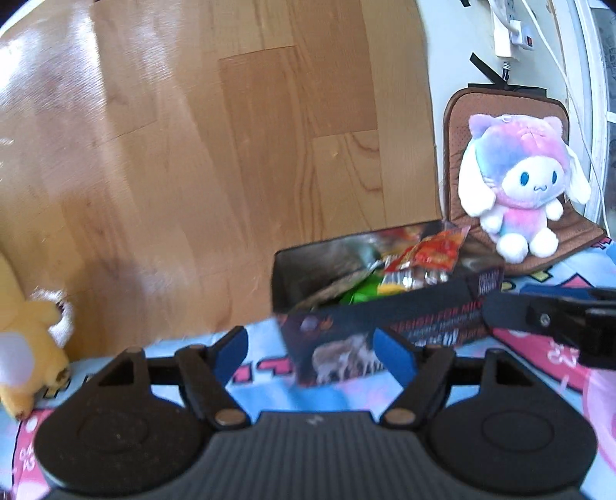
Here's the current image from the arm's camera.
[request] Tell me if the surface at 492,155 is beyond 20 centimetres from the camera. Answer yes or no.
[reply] yes
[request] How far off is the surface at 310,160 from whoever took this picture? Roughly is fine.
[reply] It's about 33 centimetres away.
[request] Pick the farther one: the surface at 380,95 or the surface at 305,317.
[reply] It would be the surface at 380,95.
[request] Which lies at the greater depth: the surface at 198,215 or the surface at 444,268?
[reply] The surface at 198,215 sits farther back.
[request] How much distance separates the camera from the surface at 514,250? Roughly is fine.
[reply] 32 centimetres, roughly.
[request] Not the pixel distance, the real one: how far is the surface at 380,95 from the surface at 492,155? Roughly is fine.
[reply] I'd say 16 centimetres.
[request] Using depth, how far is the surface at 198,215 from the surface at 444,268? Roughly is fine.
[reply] It's about 28 centimetres.
